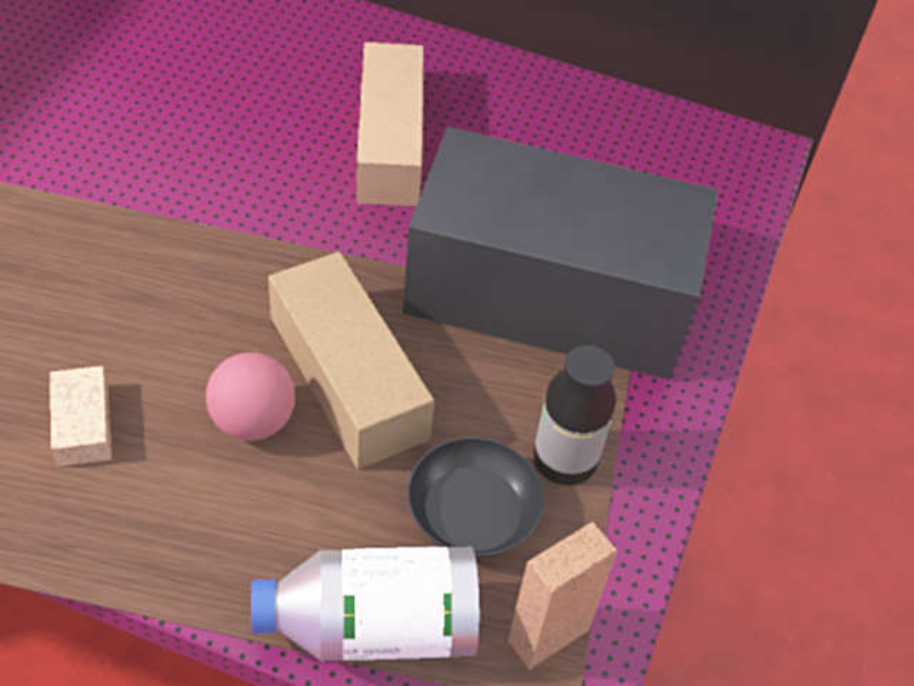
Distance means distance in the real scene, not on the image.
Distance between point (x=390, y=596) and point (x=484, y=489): 5.2 in
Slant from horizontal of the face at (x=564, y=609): 90 deg
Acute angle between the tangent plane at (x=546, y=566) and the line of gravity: 89 deg
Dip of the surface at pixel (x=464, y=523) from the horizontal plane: 0 deg
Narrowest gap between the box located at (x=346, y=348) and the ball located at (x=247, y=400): 0.7 in
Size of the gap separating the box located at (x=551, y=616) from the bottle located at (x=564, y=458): 3.3 in
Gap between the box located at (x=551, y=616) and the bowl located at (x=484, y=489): 1.6 in
